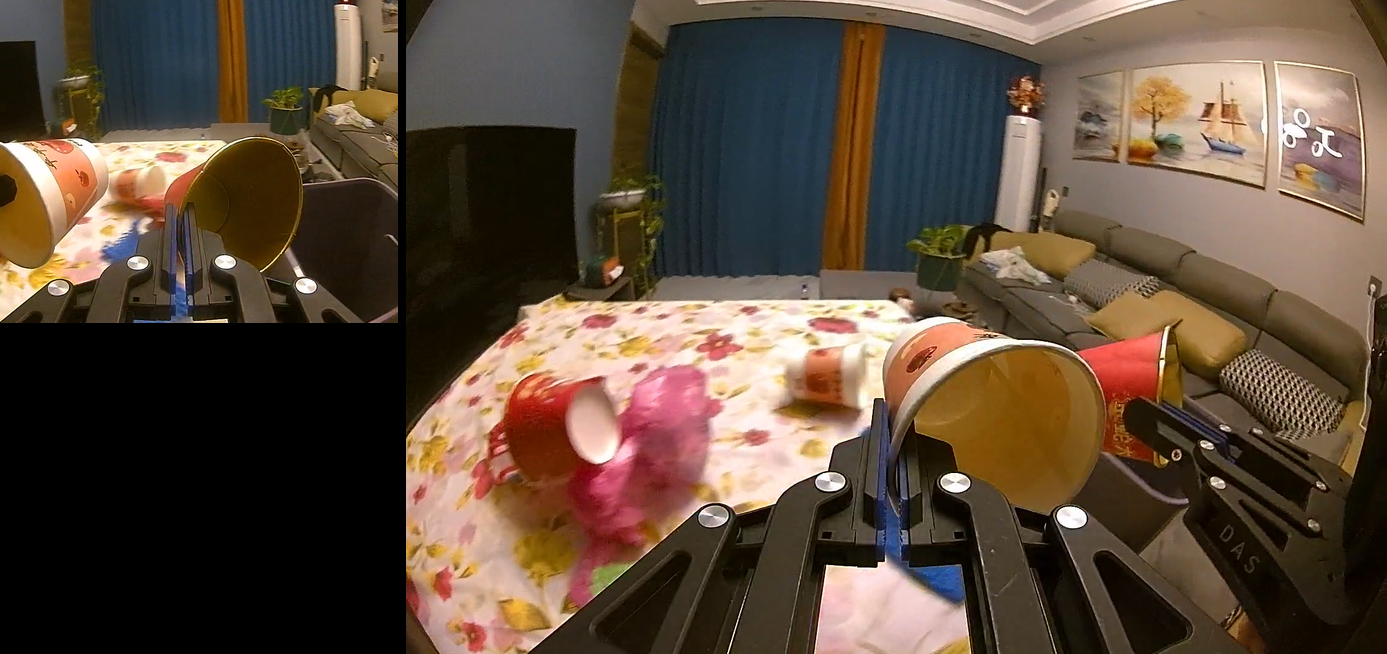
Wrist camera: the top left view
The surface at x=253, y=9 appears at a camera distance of 9 ft.
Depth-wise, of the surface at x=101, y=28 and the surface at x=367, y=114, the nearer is the surface at x=367, y=114.
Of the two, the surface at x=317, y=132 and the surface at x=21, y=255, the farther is the surface at x=317, y=132.
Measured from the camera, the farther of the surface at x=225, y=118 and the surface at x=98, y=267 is the surface at x=225, y=118.
